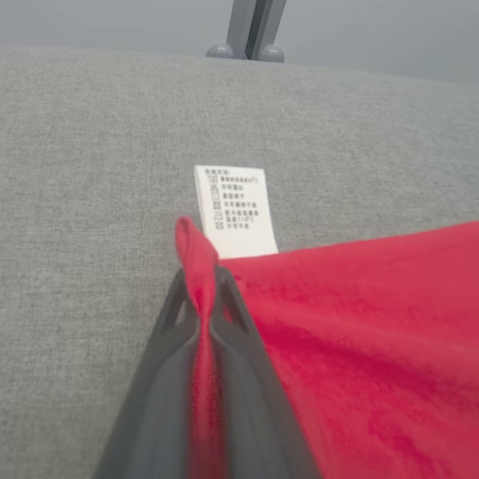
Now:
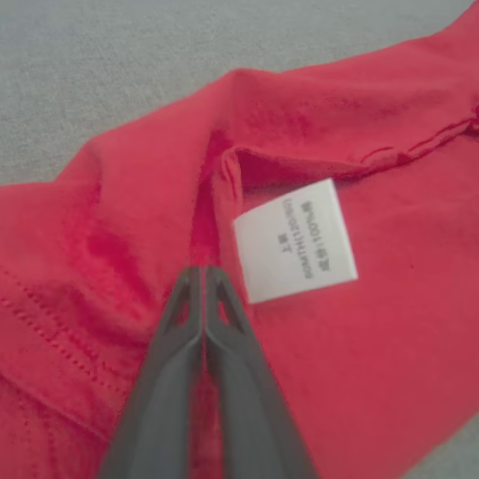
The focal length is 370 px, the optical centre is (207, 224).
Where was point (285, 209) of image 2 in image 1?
moved
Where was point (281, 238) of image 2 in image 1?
moved
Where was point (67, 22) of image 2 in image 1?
[342, 179]
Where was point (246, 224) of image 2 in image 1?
moved
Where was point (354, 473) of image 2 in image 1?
out of view
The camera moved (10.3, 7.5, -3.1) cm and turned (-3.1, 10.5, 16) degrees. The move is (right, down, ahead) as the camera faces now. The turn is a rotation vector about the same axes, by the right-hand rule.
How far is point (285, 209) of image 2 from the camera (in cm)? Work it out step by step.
In image 1: it moved, so can't triangulate
Depth ≈ 9.2 cm
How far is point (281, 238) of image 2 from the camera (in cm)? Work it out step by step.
In image 1: it moved, so can't triangulate
Depth ≈ 9.2 cm
